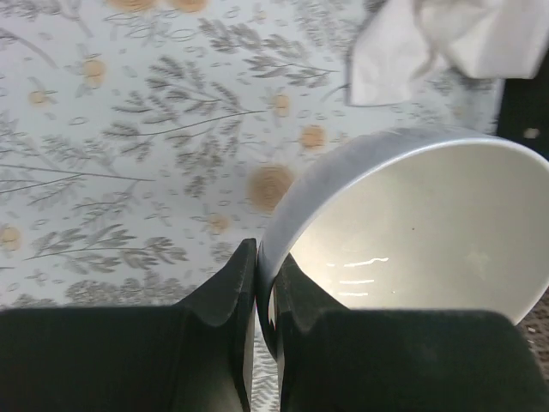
the spot at column 312, row 263 z-depth (mm): 166
the spot at column 119, row 298 z-depth (mm): 252
the spot at column 170, row 35 z-depth (mm): 246
the spot at column 443, row 256 z-depth (mm): 165
the spot at column 254, row 33 z-depth (mm): 259
the spot at column 81, row 215 z-depth (mm): 241
